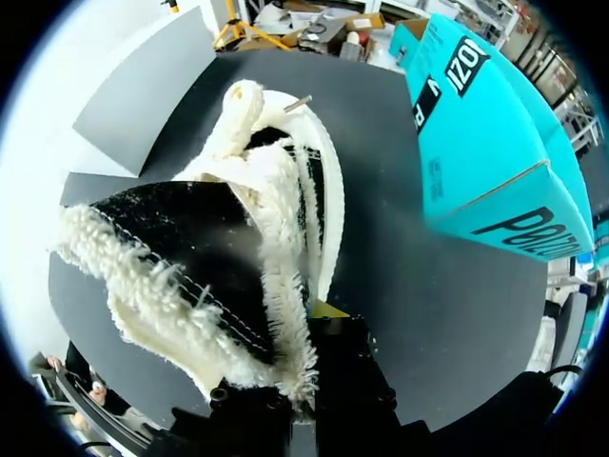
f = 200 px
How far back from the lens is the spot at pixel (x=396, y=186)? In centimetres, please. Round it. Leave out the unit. 20
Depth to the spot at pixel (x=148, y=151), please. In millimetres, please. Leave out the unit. 215
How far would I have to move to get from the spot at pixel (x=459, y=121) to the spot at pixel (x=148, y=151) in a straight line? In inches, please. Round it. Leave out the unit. 15
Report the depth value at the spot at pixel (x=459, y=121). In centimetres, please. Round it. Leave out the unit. 13
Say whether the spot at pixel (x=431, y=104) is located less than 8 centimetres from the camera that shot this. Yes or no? No
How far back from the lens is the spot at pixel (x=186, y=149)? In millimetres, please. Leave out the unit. 215
